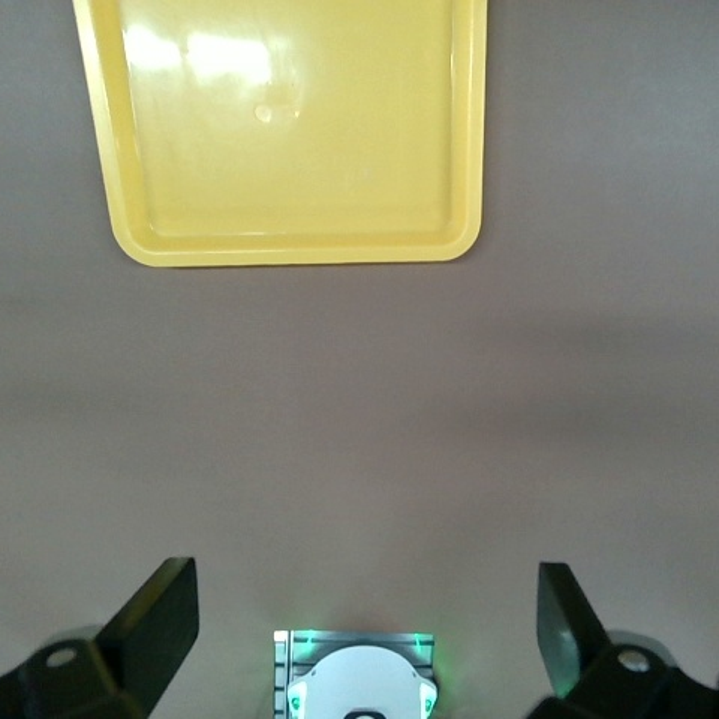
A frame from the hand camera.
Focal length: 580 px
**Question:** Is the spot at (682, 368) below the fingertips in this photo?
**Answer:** no

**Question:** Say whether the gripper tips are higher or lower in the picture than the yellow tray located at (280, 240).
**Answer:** lower

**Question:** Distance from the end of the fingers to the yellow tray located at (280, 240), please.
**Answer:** 438 millimeters

